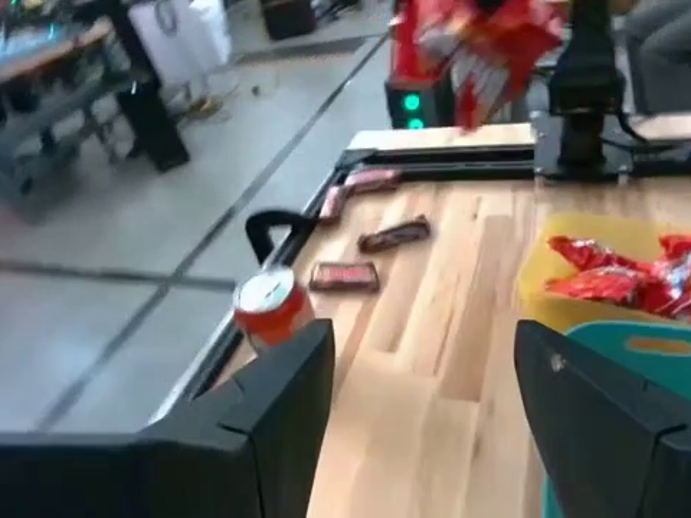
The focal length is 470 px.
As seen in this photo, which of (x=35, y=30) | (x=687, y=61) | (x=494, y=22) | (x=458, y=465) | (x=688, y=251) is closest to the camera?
(x=494, y=22)

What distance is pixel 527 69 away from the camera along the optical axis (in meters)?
0.196

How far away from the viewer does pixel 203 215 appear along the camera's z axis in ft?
9.005

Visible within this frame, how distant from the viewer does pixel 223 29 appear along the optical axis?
4.948 metres

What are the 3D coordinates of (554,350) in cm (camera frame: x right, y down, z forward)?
(3.9, 1.7, 8.3)

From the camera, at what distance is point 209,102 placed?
4289mm

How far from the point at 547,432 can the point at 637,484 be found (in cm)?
2.5

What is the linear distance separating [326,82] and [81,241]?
7.577 feet

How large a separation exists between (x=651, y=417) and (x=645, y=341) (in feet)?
1.103

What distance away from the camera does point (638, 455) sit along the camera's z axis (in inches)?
2.31

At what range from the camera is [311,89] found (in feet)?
13.193

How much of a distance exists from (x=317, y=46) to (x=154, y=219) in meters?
3.121

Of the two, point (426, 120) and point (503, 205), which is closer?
point (503, 205)

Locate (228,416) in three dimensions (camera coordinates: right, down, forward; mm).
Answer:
(-16, 21, 64)

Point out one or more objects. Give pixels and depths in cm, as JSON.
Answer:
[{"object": "red can", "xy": [269, 305], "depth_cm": 39.7}]

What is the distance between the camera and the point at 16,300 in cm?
252.7

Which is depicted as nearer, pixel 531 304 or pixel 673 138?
pixel 531 304

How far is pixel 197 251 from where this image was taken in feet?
8.067
